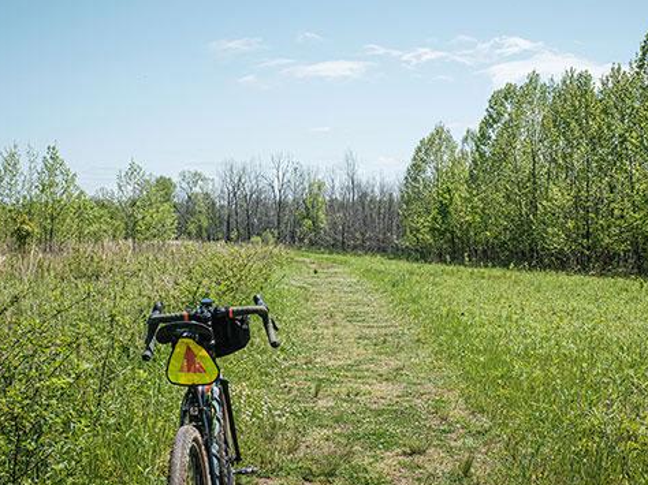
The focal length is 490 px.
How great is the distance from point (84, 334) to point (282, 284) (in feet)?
42.7

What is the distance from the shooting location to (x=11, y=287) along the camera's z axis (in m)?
8.93

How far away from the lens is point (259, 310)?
9.35 feet

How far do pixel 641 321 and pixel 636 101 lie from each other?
24.9m

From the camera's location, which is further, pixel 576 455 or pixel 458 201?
pixel 458 201

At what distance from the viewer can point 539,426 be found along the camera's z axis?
16.4ft

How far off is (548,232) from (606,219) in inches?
155

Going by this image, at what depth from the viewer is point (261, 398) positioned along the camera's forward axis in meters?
6.16

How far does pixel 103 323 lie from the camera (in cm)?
720

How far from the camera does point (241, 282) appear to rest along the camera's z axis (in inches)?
492

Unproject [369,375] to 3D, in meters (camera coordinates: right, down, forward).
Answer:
(0.71, 2.04, 7.60)

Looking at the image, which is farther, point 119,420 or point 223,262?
point 223,262

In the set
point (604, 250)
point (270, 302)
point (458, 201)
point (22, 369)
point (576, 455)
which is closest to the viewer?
point (22, 369)

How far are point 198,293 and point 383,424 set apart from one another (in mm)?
4120

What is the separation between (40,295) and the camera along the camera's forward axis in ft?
28.1

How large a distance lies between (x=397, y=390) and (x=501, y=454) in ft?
7.47

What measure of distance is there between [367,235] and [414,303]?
63.4m

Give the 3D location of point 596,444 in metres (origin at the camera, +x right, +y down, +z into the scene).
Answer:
(2.46, 1.83, 4.35)

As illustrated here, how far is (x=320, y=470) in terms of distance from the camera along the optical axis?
4.50 m

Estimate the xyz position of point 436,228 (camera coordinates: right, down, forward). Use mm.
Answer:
(10113, -1215, 43701)

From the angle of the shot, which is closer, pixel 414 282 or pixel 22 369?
pixel 22 369

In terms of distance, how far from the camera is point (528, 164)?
1445 inches

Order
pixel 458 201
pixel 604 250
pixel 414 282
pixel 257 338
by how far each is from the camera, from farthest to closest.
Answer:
pixel 458 201
pixel 604 250
pixel 414 282
pixel 257 338
